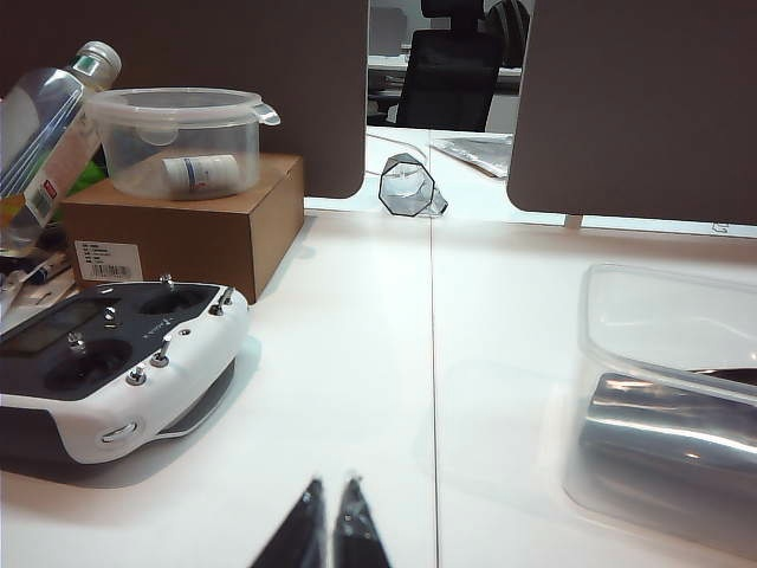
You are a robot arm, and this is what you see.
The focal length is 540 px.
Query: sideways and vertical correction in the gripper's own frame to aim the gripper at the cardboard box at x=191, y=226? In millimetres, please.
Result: Shift 167 mm left and 104 mm down.
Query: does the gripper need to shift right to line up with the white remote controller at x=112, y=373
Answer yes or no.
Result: No.
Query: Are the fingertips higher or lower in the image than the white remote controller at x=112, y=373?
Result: The fingertips are lower in the image.
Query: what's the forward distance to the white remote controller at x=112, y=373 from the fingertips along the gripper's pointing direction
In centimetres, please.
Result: The white remote controller at x=112, y=373 is 17.5 cm ahead.
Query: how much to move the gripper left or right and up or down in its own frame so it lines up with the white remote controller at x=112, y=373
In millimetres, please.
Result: Go 147 mm left and 111 mm down.
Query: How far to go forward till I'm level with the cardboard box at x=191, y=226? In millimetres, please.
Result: Roughly 371 mm.
